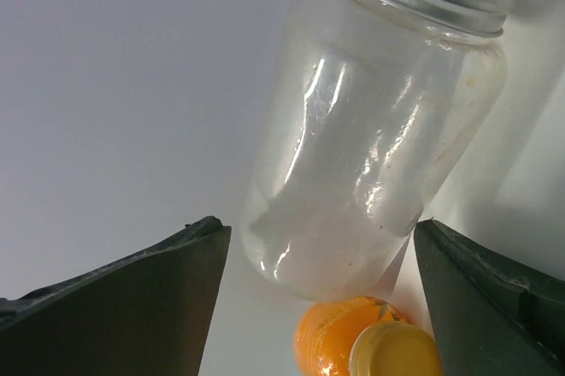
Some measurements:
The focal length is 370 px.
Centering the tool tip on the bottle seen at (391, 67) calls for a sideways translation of 2.0 cm to the right.
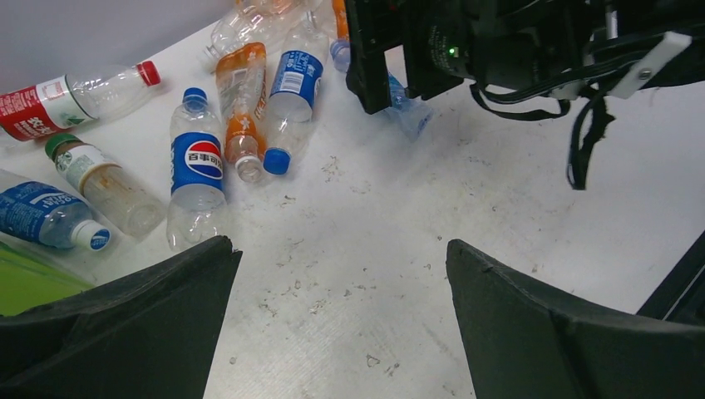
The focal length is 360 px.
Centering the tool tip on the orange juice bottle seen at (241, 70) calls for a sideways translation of 14.8 cm to the left.
